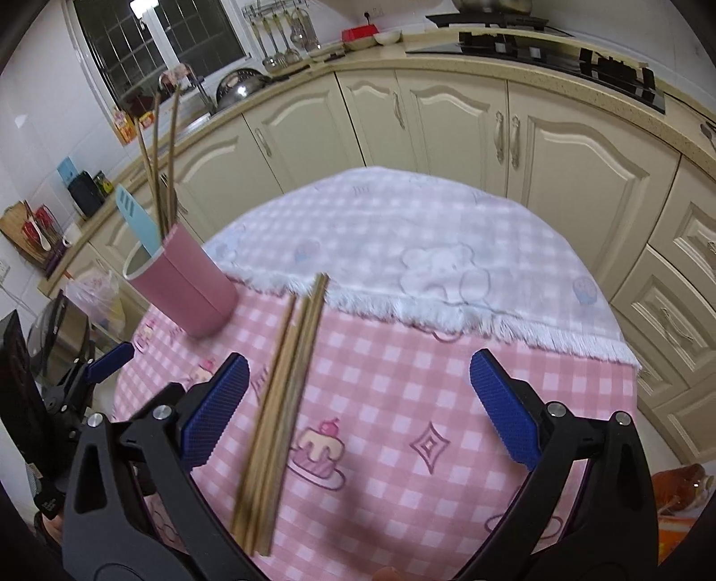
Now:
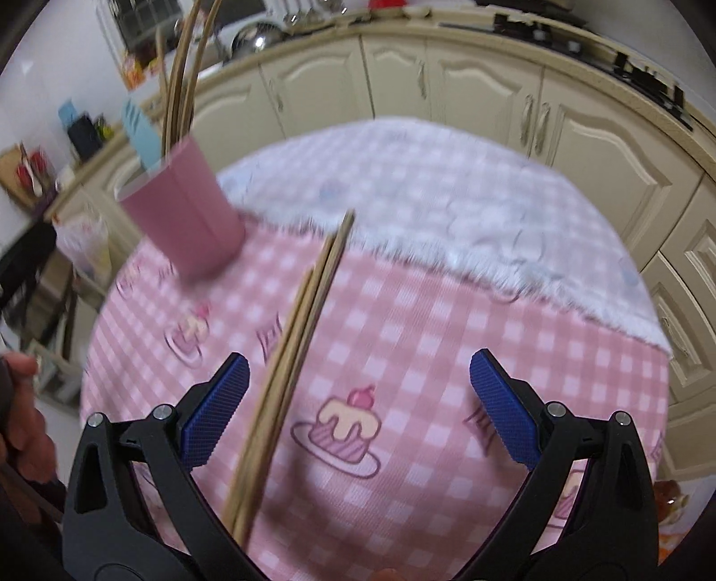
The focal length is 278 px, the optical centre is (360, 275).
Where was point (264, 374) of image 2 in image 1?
[257, 412]
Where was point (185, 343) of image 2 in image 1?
hidden
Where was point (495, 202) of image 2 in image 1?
[445, 246]
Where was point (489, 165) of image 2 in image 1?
[444, 207]
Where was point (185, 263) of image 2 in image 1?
[189, 327]
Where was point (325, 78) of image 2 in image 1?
[308, 119]
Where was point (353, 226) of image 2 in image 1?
[320, 286]
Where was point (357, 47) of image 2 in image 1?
[334, 84]
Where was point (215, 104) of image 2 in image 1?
[208, 156]
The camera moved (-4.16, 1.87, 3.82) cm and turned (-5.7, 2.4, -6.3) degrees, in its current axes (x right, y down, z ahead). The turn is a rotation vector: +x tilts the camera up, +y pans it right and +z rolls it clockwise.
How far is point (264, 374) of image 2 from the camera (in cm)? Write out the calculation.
In image 1: (257, 412)
Lens distortion: too large to triangulate
Estimated depth ≈ 16.3 cm
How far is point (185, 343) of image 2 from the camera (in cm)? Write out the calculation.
In image 1: hidden, so can't triangulate
Estimated depth ≈ 18.7 cm
